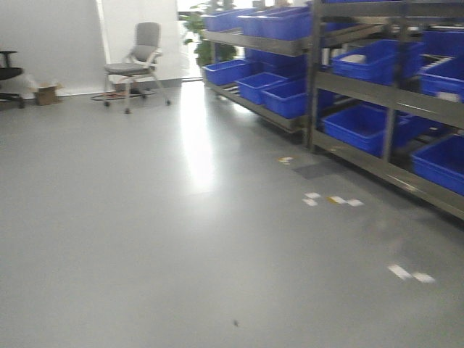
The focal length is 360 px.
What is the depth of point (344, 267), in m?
1.452
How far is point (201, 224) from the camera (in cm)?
180.6
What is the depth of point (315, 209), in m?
1.851
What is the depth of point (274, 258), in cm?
151.6
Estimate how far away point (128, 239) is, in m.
1.685
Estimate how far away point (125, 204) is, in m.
1.947
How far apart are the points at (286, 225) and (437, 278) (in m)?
0.657
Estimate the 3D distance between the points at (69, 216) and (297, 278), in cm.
124.2
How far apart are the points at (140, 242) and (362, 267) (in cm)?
97.9
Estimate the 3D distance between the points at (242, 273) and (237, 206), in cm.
55.4
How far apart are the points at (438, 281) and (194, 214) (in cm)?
111.6
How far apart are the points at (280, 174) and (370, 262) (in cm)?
93.7
